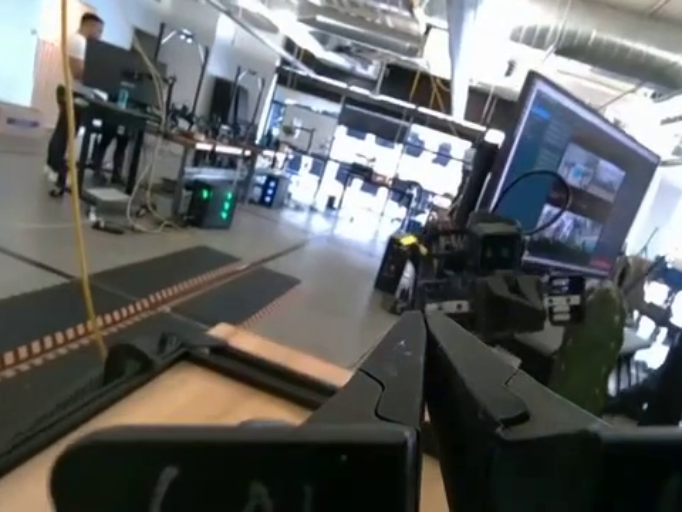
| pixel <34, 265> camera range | 10.2 feet |
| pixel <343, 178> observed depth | 21.4 feet |
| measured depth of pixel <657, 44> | 14.2 feet |
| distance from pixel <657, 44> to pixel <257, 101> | 15.5 feet |
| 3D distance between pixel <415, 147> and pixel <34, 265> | 15.2 feet |
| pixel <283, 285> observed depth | 13.9 feet |
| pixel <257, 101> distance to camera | 20.9 feet |
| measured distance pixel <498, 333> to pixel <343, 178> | 20.3 feet |
